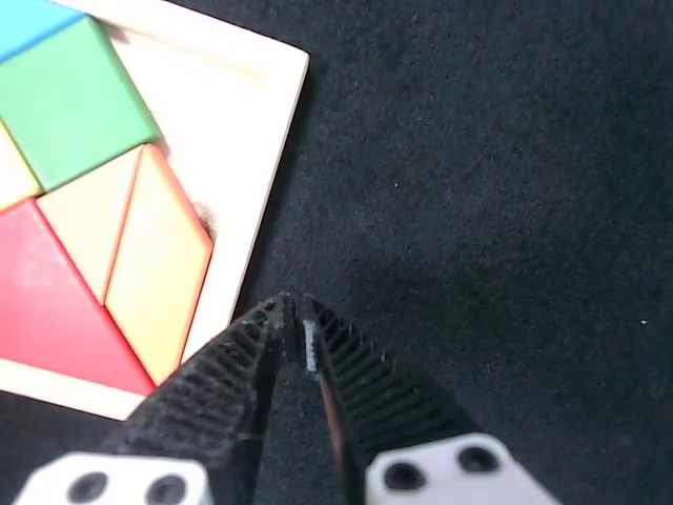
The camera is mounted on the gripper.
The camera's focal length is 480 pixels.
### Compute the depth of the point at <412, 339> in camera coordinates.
About 16.0 cm.

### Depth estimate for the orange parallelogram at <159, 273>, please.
About 14.2 cm.

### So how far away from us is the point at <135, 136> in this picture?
About 13.6 cm.

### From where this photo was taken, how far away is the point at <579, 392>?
About 16.6 cm.

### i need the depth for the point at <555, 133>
About 15.4 cm.

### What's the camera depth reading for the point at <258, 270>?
About 15.3 cm.

